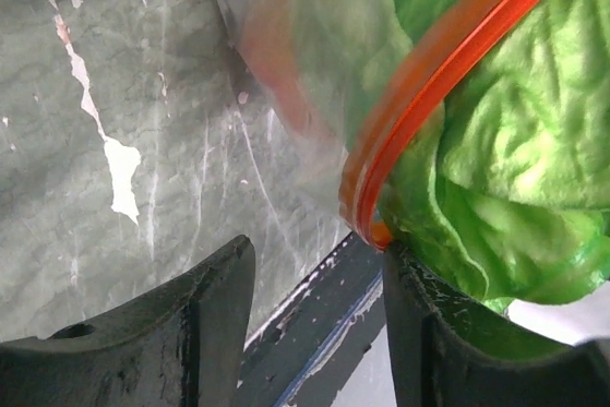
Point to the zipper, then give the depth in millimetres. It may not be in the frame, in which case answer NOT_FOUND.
(x=442, y=68), 111 mm
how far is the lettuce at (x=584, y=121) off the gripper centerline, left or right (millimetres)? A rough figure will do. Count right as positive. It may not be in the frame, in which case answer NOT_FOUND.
64
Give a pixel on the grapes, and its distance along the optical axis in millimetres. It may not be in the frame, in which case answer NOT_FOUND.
NOT_FOUND
